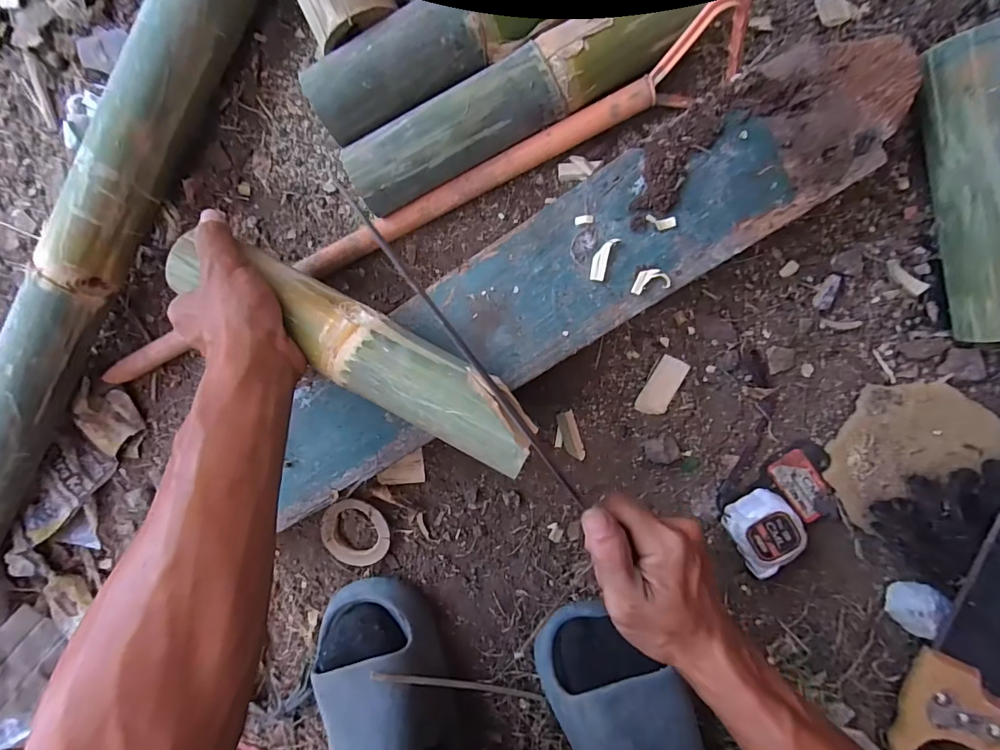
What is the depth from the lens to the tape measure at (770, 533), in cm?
41.5
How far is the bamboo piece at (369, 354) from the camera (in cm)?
34.6
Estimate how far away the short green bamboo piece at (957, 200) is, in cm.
35.1
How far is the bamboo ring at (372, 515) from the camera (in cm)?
45.0
